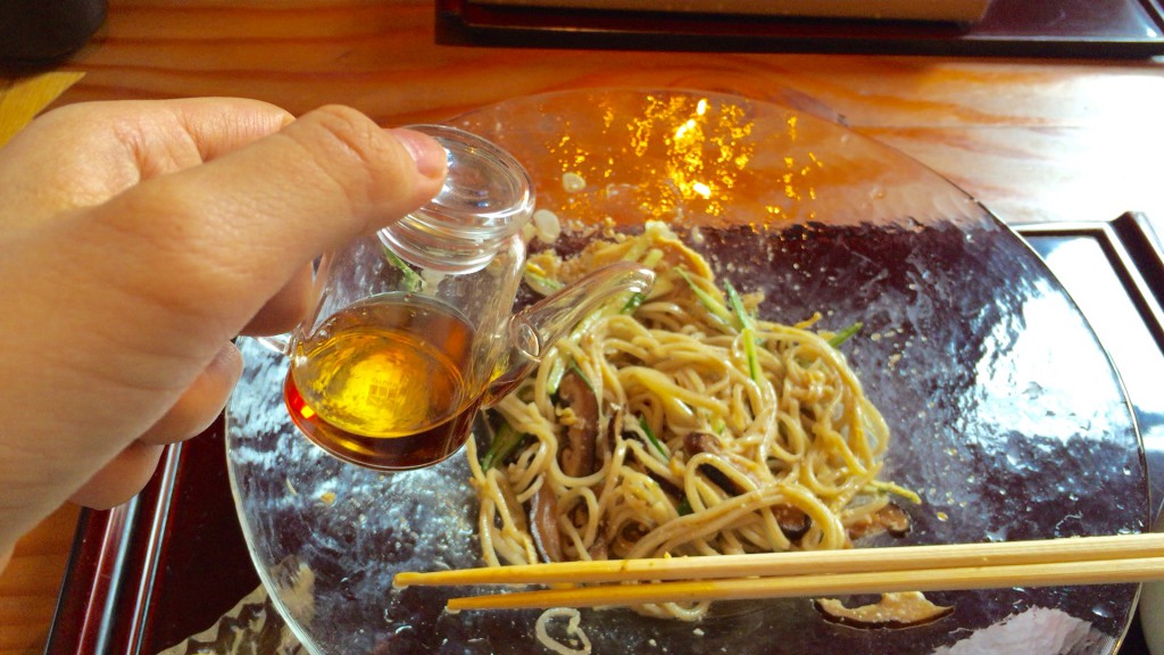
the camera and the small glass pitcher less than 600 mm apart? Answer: yep
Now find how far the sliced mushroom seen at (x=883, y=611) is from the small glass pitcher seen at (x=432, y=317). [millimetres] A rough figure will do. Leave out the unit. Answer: 134
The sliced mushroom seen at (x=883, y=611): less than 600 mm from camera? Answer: yep
